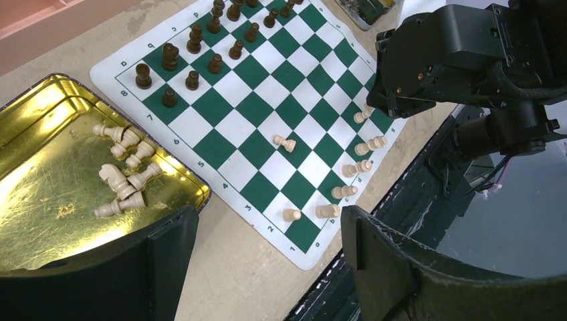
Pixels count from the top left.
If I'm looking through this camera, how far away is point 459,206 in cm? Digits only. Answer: 47.0
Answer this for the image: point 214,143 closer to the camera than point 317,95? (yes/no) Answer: Yes.
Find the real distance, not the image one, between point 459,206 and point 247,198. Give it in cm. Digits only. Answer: 35.8
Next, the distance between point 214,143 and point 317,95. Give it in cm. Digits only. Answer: 16.4
